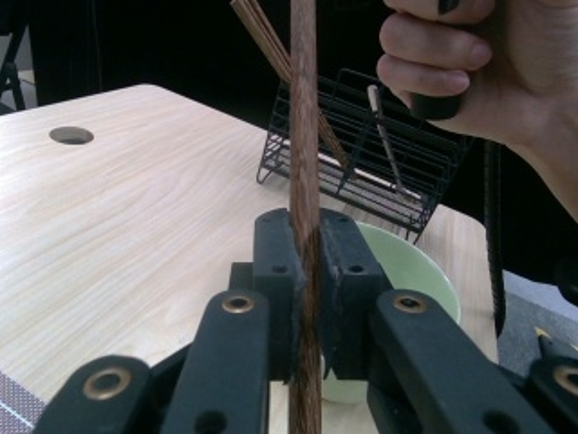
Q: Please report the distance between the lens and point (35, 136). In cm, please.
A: 43.7
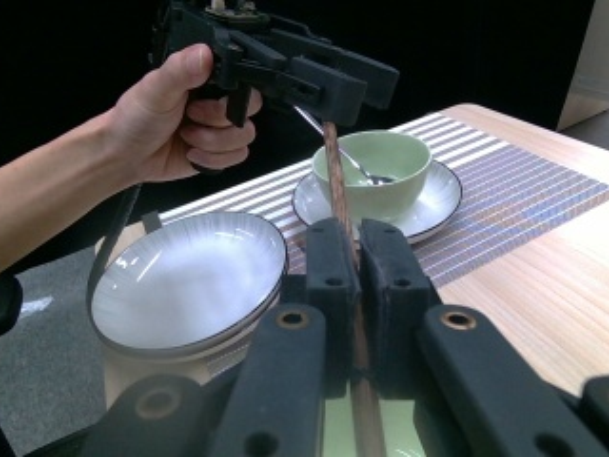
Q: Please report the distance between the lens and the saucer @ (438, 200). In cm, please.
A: 45.0
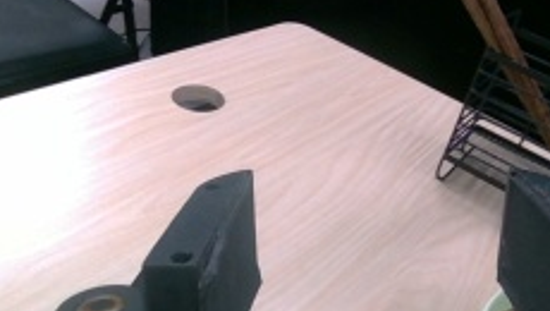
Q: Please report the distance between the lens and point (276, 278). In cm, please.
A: 33.8
